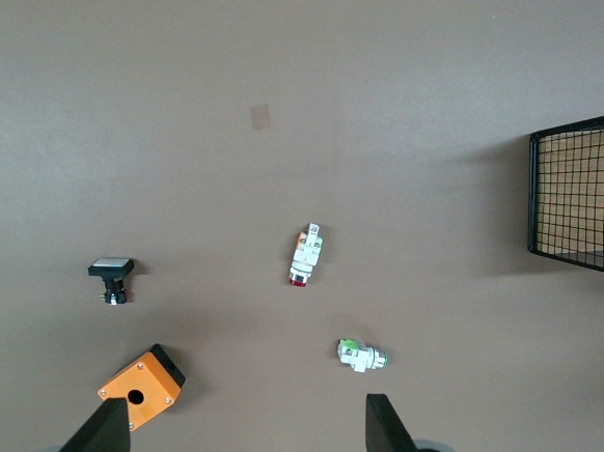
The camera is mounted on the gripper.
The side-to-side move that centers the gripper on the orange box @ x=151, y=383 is 151 mm left.
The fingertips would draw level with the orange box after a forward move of 344 mm.
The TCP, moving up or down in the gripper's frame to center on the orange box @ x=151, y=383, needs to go 137 mm down.
